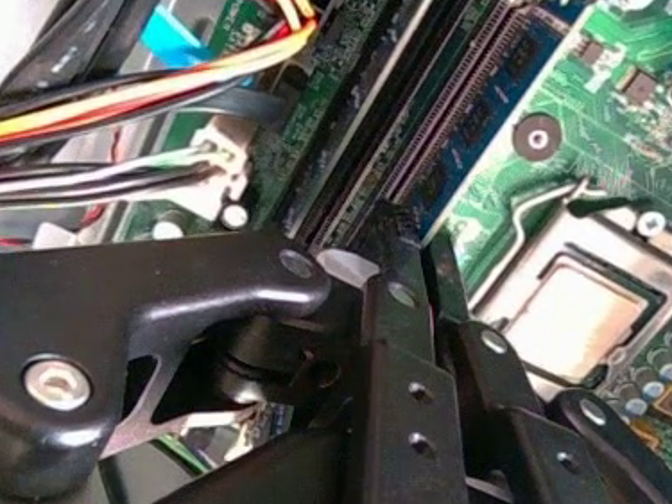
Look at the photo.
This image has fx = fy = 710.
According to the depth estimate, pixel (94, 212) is 7.9 in from the camera.
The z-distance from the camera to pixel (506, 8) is 6.2 in.
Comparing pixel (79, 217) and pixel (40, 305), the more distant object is pixel (79, 217).
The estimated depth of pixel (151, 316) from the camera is 3.6 in.
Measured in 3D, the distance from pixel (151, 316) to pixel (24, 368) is 0.8 in.
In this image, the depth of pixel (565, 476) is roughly 3.5 in.
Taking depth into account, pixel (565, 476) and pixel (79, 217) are 6.1 in apart.
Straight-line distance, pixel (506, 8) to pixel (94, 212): 4.7 in.
